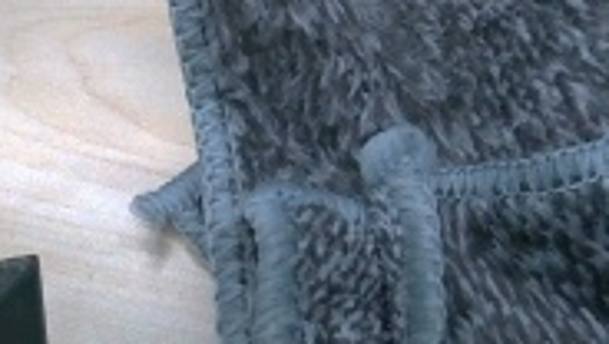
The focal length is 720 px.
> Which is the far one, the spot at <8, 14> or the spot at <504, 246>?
the spot at <8, 14>
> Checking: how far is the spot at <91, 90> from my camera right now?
approximately 14.4 cm
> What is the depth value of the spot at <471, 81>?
approximately 13.1 cm
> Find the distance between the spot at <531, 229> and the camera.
approximately 10.2 cm
